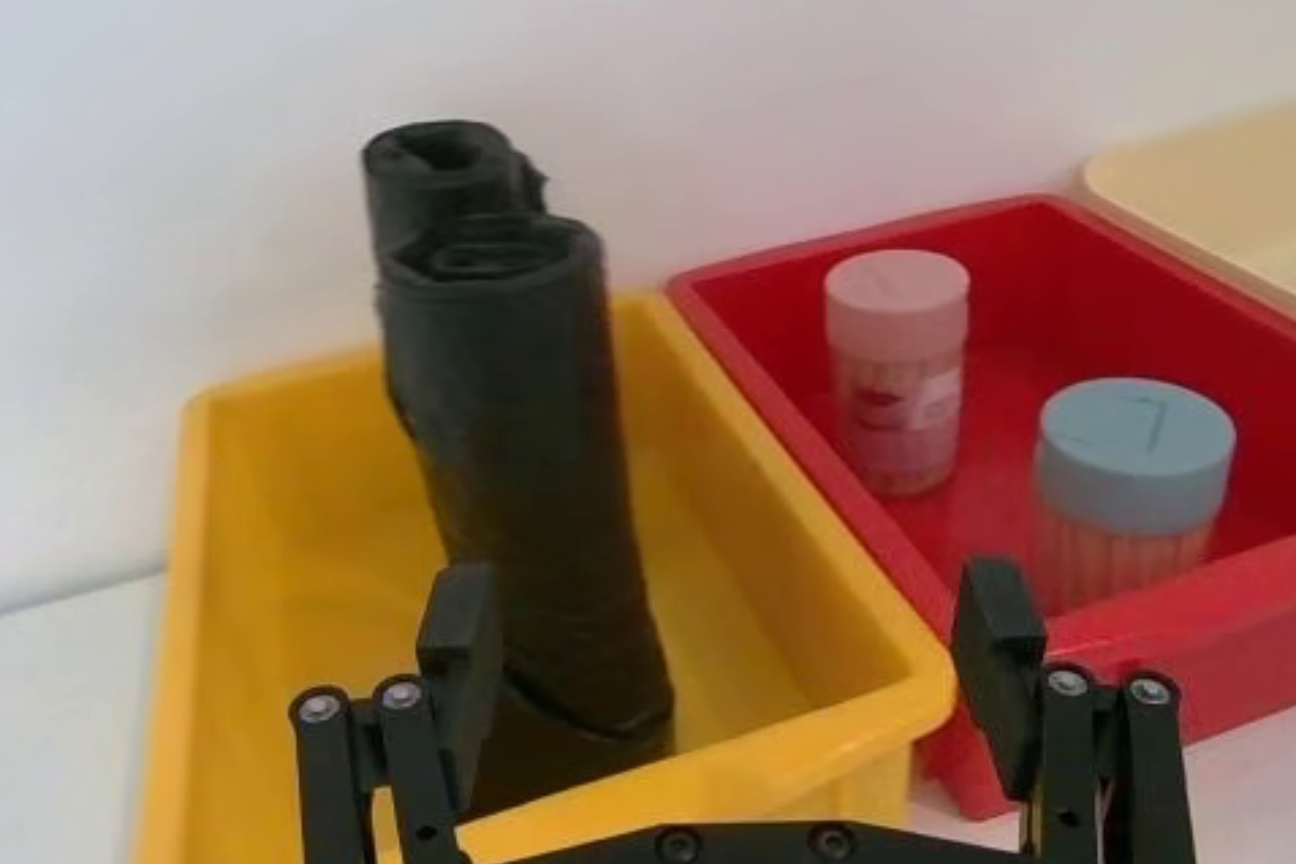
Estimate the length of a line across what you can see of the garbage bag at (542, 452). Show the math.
True span ≈ 4.7 cm
Endpoints: (422, 472), (624, 440)
Span in the image = √((624 - 422)² + (472 - 440)²) = 205 px
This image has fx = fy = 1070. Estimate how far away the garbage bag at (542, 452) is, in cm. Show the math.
Distance from the camera = focal length · true span / span in the image = 1070 · 4.7 / 205 = 24.5 cm
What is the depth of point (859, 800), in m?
0.255
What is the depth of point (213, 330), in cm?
37.9
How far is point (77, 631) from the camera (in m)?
0.399
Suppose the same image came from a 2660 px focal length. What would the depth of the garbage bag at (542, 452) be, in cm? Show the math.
Distance from the camera = focal length · true span / span in the image = 2660 · 4.7 / 205 = 61.0 cm
